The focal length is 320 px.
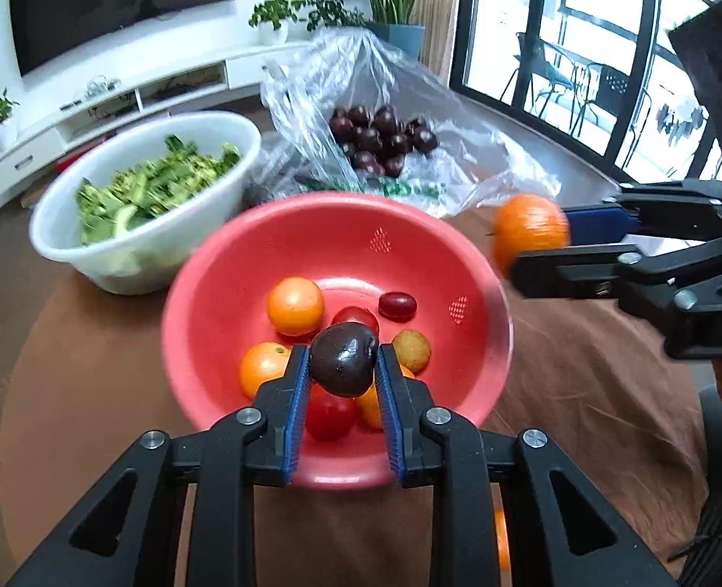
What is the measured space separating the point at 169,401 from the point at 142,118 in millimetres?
1826

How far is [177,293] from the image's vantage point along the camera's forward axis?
0.16 m

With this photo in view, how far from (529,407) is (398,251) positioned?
150 millimetres

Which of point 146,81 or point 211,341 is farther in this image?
point 146,81

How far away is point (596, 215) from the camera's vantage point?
0.12 meters

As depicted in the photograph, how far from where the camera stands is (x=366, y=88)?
324 millimetres

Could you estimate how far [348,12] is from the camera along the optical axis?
1.38 metres

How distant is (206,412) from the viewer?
4.97 inches

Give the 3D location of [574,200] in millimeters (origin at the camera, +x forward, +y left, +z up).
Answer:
(1282, -1066, 438)

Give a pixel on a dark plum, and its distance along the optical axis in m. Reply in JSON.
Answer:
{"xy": [344, 367], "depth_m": 0.110}

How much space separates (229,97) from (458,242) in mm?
1886

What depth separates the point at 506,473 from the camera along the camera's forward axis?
6.7 cm

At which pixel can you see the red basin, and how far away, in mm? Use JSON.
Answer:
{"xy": [227, 272], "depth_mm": 196}

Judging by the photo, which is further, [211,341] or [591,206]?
[211,341]

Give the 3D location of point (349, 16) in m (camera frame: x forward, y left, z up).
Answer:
(1.383, 0.037, 1.644)

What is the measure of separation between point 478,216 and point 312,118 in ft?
0.65

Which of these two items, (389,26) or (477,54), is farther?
(477,54)

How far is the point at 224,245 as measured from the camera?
0.20 meters

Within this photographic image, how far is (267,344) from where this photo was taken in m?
0.18
